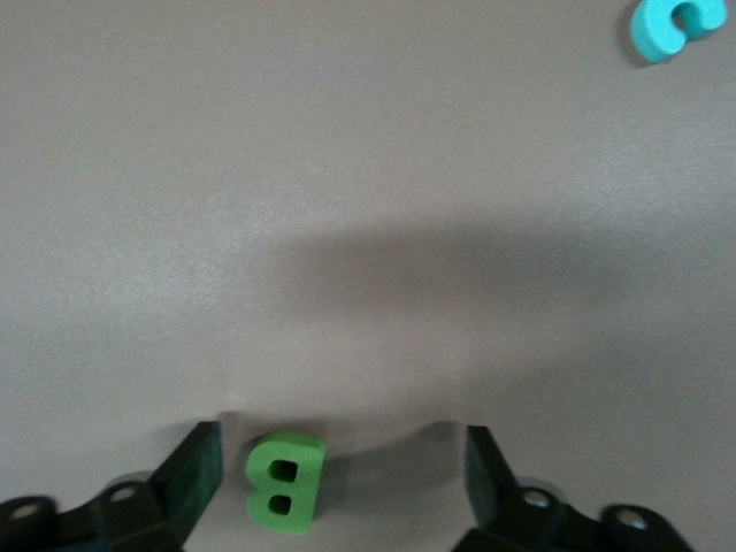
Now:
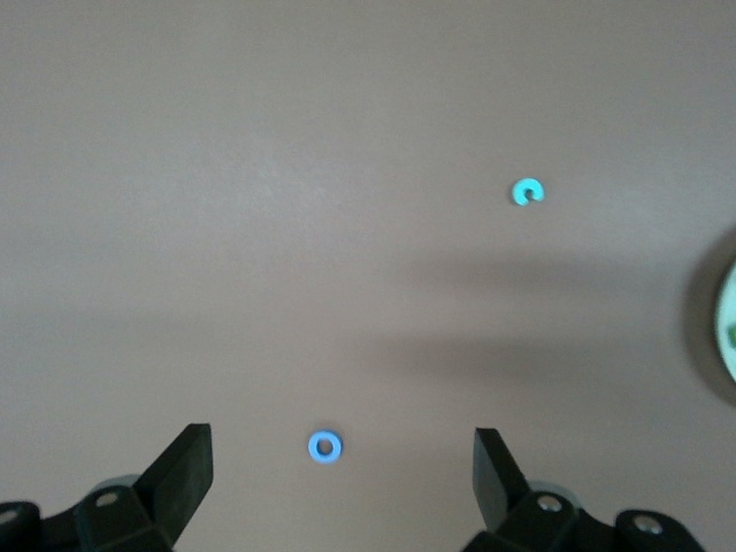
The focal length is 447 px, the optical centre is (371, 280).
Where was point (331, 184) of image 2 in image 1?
[136, 133]
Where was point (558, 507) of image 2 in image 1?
on the gripper
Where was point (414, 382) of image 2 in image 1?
out of view
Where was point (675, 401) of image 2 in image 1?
out of view
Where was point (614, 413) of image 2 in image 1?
out of view
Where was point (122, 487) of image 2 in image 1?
on the gripper
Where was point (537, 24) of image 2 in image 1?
out of view
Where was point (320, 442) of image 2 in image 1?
out of view
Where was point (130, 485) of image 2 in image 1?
on the gripper
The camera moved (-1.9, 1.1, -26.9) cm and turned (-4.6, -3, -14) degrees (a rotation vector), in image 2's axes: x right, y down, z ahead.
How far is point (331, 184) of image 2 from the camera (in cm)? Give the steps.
Match in image 1: (136, 133)
Lens distortion: small
Without the rotation = (136, 133) rotated by (4.6, 3, 14) degrees = (204, 45)
Disparity in y = 45 - 184 = -139 px
Pixels from centre = 45 - 280 = -235 px
Depth = (focal length * move down - pixels from centre * move ahead) / disparity = (447 * 1.1 - (-235) * (-26.9)) / (-139) = (491.7 - 6321.5) / (-139) = -5829.8 / (-139) = 41.9 cm
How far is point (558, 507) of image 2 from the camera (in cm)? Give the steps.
Match in image 1: it moves with the camera, so can't triangulate
Depth ≈ 10.2 cm
